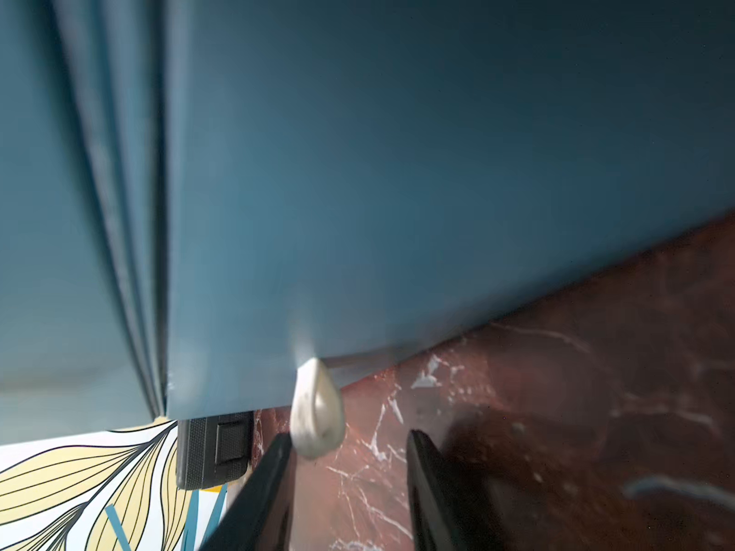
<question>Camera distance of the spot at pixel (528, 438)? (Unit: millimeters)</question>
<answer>The spot at pixel (528, 438) sits about 76 millimeters away.</answer>
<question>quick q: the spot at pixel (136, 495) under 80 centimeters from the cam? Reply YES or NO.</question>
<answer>YES</answer>
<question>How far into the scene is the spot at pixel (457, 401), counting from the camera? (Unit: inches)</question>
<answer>Close to 3.7 inches.</answer>
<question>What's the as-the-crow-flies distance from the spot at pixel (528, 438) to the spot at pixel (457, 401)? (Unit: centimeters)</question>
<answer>About 2.1 centimeters apart.</answer>
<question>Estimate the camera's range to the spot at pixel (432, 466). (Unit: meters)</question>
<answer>Depth: 0.078 meters.</answer>
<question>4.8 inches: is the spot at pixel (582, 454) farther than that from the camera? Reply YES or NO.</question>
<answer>NO</answer>
